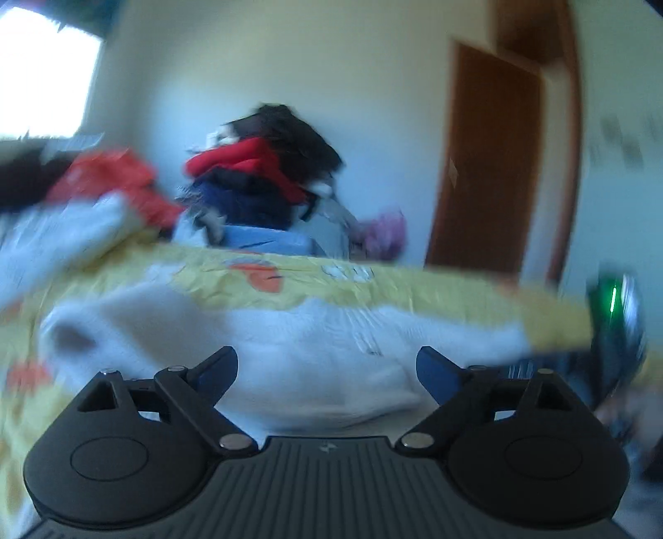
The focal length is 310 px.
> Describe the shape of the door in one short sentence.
The door is a tall, flat rectangle.
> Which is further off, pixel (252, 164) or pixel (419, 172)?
pixel (419, 172)
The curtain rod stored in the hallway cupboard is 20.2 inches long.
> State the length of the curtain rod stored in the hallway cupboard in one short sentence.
The curtain rod is 20.2 inches long.
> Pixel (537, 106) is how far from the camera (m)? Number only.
1.85
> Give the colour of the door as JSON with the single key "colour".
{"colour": "brown"}
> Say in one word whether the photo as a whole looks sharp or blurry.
Blurry
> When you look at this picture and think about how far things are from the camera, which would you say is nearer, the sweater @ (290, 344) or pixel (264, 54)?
sweater @ (290, 344)
